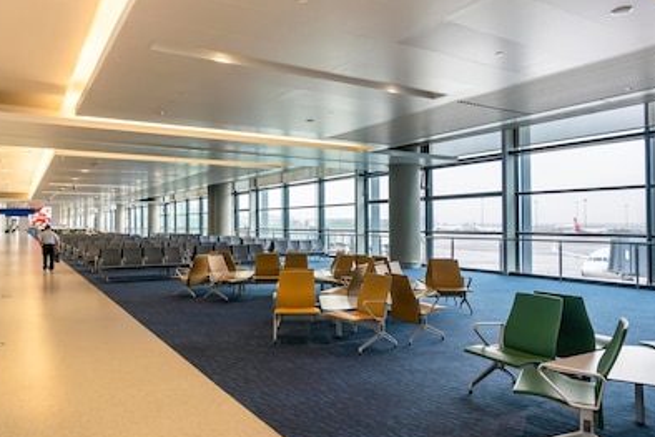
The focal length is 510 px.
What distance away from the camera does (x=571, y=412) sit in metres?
4.44

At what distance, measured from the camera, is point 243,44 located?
19.8ft

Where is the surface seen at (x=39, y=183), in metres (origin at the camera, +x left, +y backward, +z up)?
(15.01, -26.08, 1.86)

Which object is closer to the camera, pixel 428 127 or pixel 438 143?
pixel 428 127

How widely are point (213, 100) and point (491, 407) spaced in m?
6.61

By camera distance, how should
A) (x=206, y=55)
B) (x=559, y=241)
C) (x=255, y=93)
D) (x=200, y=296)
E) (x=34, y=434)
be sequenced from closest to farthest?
(x=34, y=434) < (x=206, y=55) < (x=255, y=93) < (x=200, y=296) < (x=559, y=241)

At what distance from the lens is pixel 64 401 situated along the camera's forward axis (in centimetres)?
445

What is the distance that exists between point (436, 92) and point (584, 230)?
264 inches

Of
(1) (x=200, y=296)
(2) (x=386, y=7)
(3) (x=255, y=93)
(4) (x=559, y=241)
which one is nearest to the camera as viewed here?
(2) (x=386, y=7)

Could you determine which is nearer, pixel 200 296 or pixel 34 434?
pixel 34 434

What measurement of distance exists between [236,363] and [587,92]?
700cm

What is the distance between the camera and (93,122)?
410 inches

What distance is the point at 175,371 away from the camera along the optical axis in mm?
5363

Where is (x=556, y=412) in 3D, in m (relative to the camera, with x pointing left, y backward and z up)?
(-1.87, -4.46, -1.58)

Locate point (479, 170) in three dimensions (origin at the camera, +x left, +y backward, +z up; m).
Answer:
(-4.55, -15.51, 1.49)

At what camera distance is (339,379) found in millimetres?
5230

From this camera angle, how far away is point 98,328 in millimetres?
7346

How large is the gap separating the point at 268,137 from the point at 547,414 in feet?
31.8

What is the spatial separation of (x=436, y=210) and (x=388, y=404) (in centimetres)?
1310

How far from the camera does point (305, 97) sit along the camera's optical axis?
28.4 feet

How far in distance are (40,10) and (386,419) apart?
18.6 feet

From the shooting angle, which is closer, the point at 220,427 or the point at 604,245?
the point at 220,427

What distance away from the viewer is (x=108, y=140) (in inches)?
461
